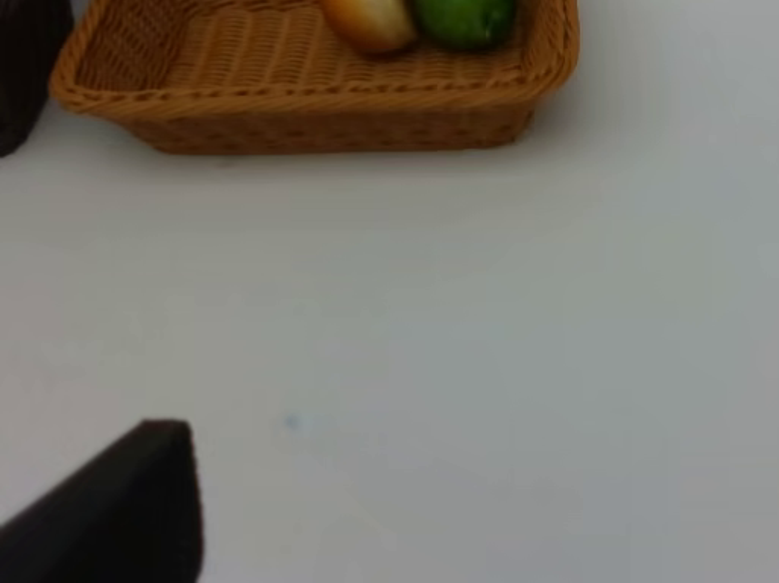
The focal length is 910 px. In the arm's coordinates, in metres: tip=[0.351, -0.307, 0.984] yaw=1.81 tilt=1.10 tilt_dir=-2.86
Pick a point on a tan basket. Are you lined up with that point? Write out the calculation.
Tan basket: pixel (302, 113)
Going straight down, the gripper lands: below the image
Offset right in the image ~ -0.113 m
Offset up in the image ~ 0.290 m
Image right, in the arm's axes = (cos(yaw), sin(yaw)) = (cos(1.81), sin(1.81)) = (-0.237, 0.972)
Image up, in the arm's axes = (-sin(yaw), cos(yaw)) = (-0.972, -0.237)
Move = offset right * image right + offset up * image up = -0.113 * (-0.237, 0.972) + 0.290 * (-0.972, -0.237) = (-0.255, -0.179) m
Target = tip + move = (0.351, -0.307) + (-0.255, -0.179) = (0.096, -0.486) m
Distance to move = sqrt((-0.255)**2 + (-0.179)**2) = 0.312 m
Lined up (within 0.02 m)? 0.312 >= 0.02, so no
